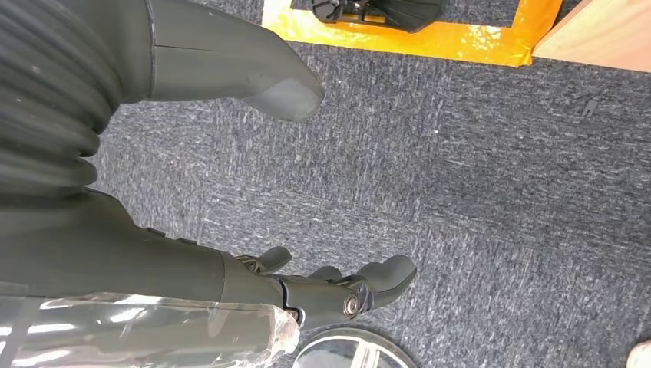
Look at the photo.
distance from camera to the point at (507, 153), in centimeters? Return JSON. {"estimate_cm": 56.4}
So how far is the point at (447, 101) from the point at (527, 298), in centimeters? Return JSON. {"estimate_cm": 38.3}
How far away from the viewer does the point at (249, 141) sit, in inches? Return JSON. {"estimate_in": 28.4}
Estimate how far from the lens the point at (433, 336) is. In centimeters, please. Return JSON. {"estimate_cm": 65.9}
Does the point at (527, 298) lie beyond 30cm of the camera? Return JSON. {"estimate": true}
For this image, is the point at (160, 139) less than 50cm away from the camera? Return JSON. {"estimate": false}
